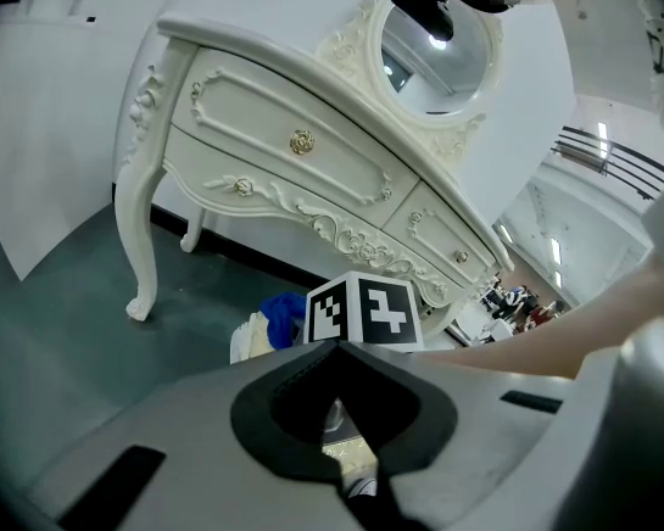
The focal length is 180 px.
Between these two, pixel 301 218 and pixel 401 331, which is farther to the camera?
pixel 301 218

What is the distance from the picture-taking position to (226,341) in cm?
60.3

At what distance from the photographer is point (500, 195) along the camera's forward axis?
74.0 centimetres

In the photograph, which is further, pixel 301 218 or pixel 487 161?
pixel 487 161

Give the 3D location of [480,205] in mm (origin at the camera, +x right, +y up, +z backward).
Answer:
(770, 303, -764)

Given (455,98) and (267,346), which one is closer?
(267,346)

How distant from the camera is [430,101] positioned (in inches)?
18.80

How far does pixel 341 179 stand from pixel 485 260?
0.41 metres

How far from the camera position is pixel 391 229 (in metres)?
0.34

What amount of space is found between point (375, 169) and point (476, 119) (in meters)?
0.69

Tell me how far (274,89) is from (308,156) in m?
0.10

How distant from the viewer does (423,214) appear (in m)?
0.32

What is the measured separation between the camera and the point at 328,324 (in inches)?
5.67

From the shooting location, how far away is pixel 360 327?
125 mm

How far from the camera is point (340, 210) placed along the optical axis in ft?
1.00

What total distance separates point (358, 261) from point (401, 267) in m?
0.10

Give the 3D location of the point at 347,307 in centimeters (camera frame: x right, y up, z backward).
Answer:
(1.2, -3.1, -13.5)
